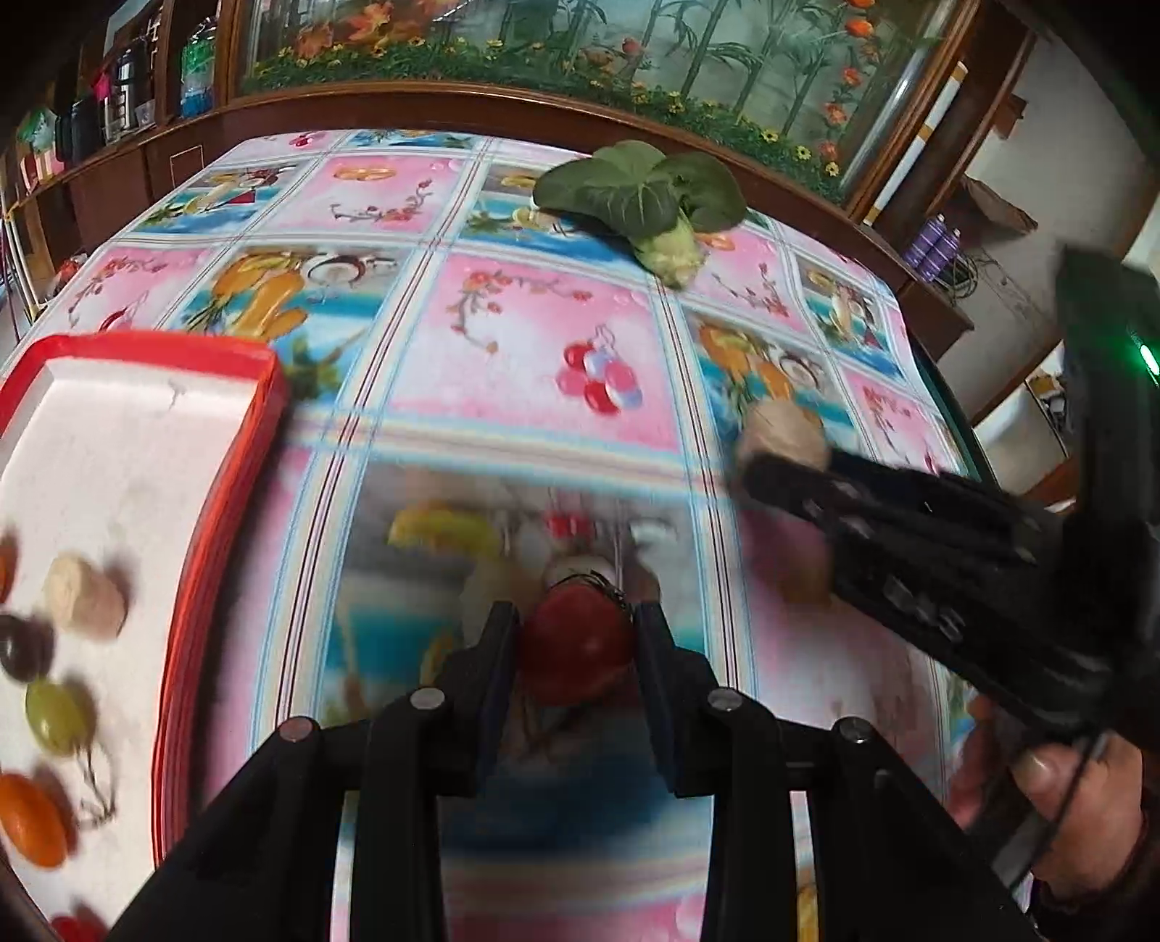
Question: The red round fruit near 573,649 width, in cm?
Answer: Roughly 3 centimeters.

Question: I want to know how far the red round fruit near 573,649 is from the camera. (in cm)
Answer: The red round fruit near 573,649 sits about 10 centimeters away.

